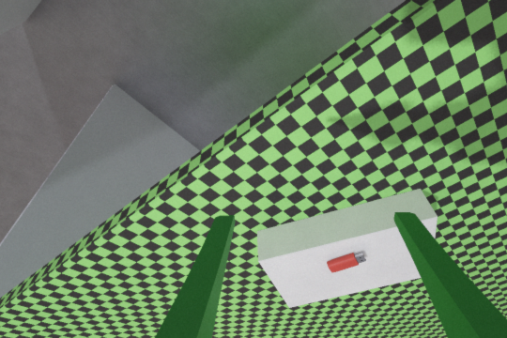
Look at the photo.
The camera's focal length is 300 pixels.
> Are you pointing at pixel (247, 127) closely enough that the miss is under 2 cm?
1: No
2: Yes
1
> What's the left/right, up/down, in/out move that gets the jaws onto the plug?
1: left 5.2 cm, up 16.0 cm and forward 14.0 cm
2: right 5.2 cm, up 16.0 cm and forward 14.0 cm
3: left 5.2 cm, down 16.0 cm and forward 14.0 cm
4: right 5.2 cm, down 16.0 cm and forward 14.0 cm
4
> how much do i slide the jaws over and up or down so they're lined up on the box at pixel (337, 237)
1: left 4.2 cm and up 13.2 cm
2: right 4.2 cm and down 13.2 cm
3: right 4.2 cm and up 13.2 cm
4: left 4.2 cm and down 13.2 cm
2
